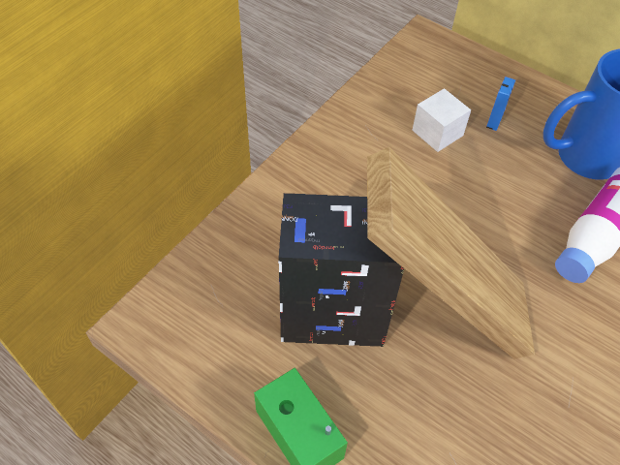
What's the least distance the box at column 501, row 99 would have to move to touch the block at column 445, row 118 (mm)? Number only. 28
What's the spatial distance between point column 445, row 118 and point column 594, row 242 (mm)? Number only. 185
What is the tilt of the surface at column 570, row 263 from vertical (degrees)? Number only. 1
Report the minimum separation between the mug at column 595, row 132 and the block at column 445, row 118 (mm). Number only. 73
